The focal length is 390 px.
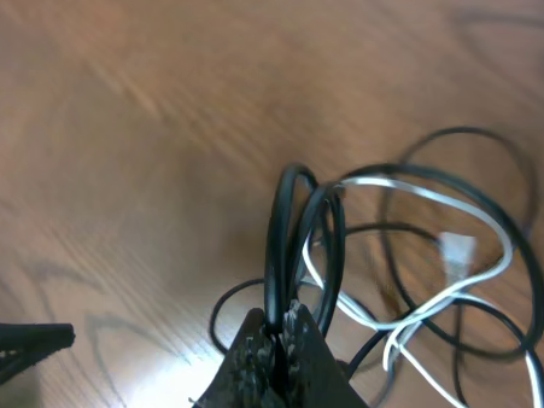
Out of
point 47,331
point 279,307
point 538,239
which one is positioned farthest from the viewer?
point 538,239

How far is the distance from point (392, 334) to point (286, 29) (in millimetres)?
326

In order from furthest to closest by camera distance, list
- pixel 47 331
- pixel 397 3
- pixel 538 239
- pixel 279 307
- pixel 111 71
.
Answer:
pixel 111 71, pixel 397 3, pixel 538 239, pixel 47 331, pixel 279 307

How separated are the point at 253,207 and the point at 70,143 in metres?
0.232

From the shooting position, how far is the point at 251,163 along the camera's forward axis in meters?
0.402

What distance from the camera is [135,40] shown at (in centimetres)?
45.3

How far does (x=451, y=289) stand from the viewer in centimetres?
34.8

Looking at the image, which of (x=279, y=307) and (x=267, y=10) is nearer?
(x=279, y=307)

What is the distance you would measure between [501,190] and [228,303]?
0.899 feet

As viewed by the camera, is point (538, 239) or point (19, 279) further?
point (19, 279)

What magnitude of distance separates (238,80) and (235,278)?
8.24 inches

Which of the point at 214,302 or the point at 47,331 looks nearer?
the point at 47,331

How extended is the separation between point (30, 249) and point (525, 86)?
53.7 centimetres

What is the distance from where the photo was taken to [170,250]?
15.82 inches

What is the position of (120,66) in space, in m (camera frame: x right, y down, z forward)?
(-0.177, -0.160, 0.451)

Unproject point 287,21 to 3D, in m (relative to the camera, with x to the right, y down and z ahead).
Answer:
(0.017, -0.198, 0.422)

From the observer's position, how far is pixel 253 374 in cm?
6.2

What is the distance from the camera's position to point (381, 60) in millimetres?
395

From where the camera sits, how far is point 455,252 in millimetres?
352

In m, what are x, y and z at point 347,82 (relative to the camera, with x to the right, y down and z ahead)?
(0.077, -0.123, 0.397)

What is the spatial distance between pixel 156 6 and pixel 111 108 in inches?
5.22

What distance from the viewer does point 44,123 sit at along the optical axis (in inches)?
18.02

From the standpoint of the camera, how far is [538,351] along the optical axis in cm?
32.7
